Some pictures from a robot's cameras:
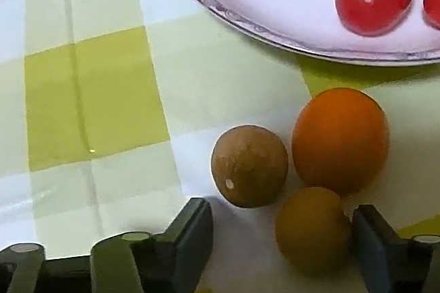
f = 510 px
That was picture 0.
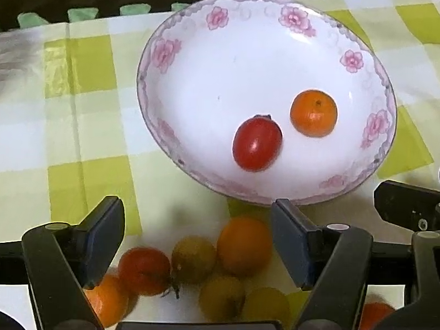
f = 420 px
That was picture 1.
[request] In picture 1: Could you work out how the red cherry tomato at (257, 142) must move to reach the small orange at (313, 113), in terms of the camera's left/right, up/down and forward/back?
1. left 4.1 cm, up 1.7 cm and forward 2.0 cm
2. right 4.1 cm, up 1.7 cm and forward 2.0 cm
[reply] 2. right 4.1 cm, up 1.7 cm and forward 2.0 cm
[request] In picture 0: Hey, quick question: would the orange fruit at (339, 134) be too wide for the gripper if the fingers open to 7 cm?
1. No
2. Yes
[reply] 1. No
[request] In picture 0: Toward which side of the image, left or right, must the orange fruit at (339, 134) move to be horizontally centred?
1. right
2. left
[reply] 2. left
